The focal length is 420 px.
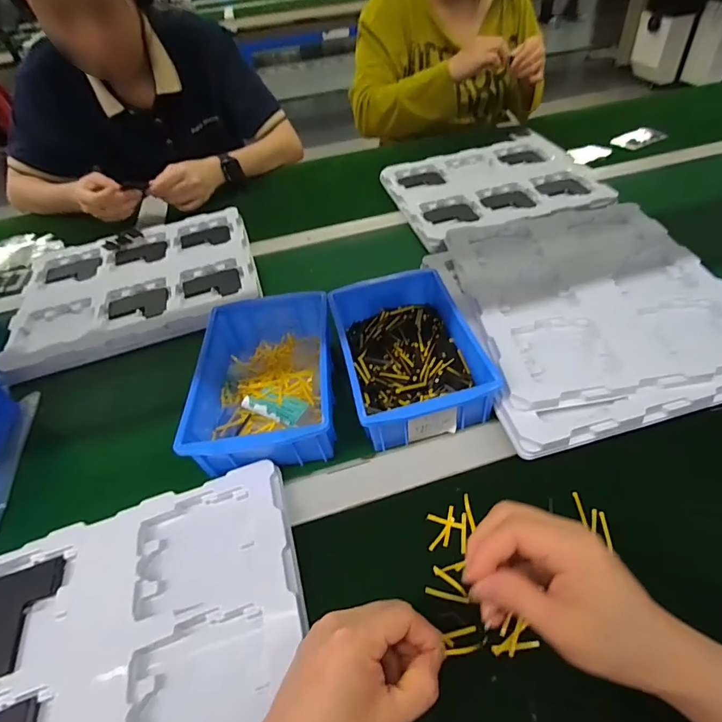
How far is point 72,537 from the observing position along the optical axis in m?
0.392

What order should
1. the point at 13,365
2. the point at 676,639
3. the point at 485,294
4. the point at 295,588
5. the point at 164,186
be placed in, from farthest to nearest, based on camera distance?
1. the point at 164,186
2. the point at 13,365
3. the point at 485,294
4. the point at 295,588
5. the point at 676,639

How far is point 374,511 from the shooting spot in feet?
1.229

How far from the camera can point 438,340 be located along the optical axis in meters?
0.489

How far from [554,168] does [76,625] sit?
0.903 meters

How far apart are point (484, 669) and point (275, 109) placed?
1.078 m

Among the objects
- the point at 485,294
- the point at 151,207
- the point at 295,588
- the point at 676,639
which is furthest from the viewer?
the point at 151,207

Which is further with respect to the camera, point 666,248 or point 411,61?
point 411,61

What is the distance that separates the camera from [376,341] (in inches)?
19.60

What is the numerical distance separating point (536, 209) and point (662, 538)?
49.8cm

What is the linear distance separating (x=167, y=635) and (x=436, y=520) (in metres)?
0.216

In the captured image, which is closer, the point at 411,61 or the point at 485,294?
the point at 485,294

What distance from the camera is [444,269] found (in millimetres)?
564

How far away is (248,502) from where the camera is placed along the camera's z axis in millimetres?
383

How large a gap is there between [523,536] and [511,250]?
42.6 centimetres

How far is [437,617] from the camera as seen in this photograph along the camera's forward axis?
303mm

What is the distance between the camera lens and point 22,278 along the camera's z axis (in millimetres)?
741

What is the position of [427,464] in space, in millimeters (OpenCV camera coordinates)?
(66, 99, 397)

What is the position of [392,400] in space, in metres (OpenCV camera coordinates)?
(0.036, 0.043, 0.446)

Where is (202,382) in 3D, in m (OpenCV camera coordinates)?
(-0.154, 0.022, 0.442)

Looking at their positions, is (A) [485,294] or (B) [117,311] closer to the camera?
(A) [485,294]

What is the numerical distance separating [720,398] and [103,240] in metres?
0.907

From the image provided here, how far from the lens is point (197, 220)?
2.531 feet
